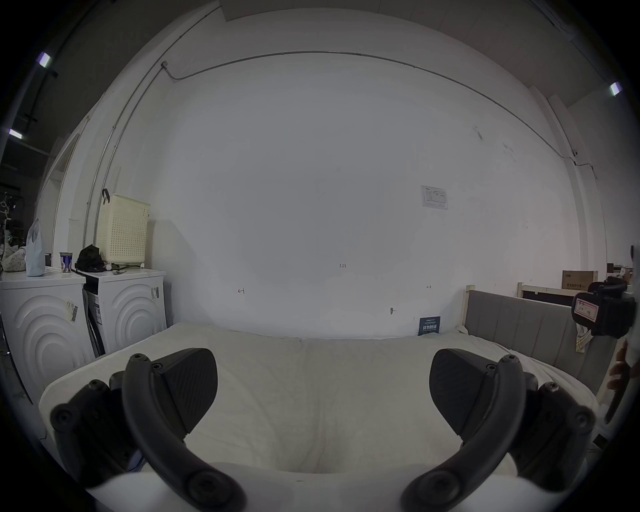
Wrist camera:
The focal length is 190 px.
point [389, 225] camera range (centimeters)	116.9
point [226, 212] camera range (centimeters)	117.3
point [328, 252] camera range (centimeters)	116.2
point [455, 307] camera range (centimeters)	114.7
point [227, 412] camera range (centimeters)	39.1
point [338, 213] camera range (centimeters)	117.0
